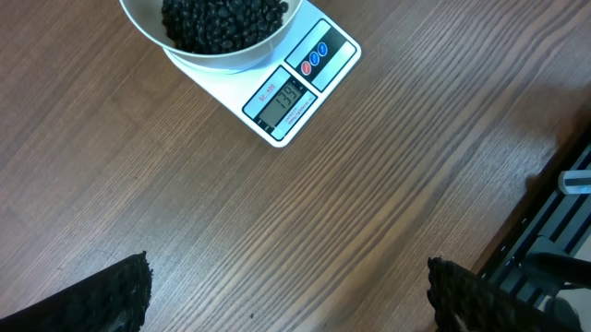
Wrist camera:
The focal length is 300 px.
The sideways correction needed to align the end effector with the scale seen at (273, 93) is 2.5 cm left.
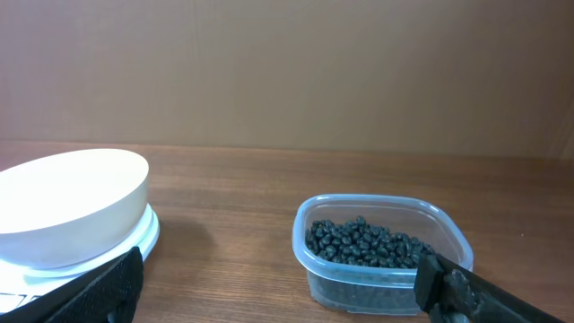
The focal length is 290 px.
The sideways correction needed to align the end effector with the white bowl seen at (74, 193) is 26.6 cm left.
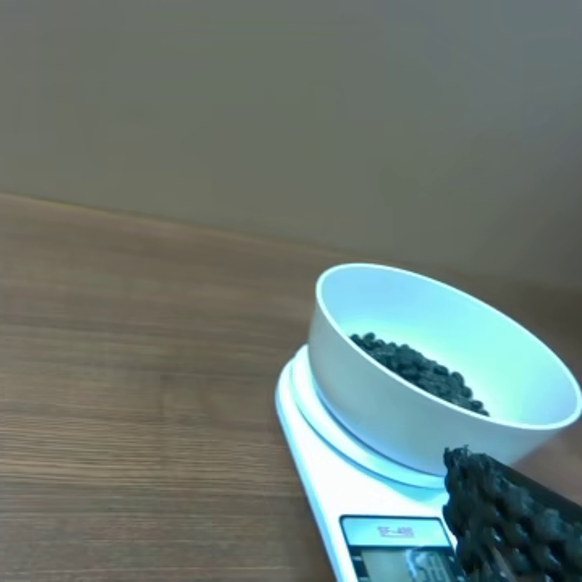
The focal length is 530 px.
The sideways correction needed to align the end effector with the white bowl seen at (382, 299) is 12.7 cm right.
